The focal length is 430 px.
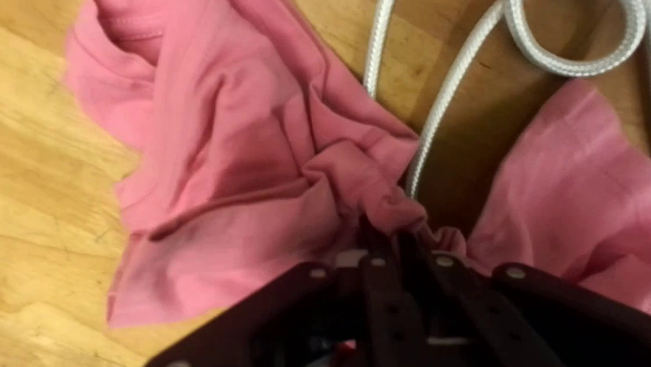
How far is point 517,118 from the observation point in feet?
0.596

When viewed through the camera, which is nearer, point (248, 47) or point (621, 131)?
point (248, 47)

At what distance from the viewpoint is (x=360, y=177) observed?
165mm

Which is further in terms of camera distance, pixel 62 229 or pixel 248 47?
pixel 62 229

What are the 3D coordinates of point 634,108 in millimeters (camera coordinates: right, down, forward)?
(126, -31, 180)

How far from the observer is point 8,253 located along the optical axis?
0.700ft

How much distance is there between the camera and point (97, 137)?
0.620ft

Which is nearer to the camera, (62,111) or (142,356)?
(62,111)

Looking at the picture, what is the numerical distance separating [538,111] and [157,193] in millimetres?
162

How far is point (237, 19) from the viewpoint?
0.524ft

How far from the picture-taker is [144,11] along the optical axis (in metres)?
0.162

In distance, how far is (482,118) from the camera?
7.17 inches

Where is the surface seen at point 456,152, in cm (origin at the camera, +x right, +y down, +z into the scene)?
(5.7, -1.3, 18.8)

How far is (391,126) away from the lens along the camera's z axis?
0.177m

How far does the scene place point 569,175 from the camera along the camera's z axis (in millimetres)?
172

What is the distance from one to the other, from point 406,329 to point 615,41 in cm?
15.1

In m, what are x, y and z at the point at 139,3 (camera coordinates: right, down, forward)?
(-0.071, -0.069, 0.161)

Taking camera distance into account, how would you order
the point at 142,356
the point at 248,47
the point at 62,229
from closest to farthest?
the point at 248,47
the point at 62,229
the point at 142,356

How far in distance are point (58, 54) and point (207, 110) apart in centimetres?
7.2

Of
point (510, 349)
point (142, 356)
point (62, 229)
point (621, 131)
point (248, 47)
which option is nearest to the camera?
point (510, 349)

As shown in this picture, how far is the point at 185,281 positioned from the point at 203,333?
7.5cm

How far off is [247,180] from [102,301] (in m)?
0.123

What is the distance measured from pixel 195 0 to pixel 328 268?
11.0 cm
